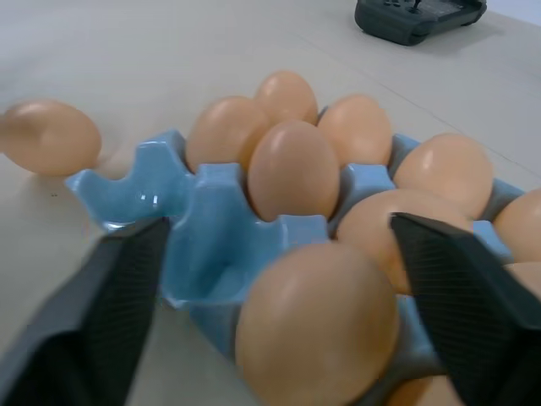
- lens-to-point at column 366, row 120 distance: 7.4 inches
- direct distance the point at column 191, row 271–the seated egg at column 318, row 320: 2.9 inches
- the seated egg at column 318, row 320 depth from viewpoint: 3.4 inches
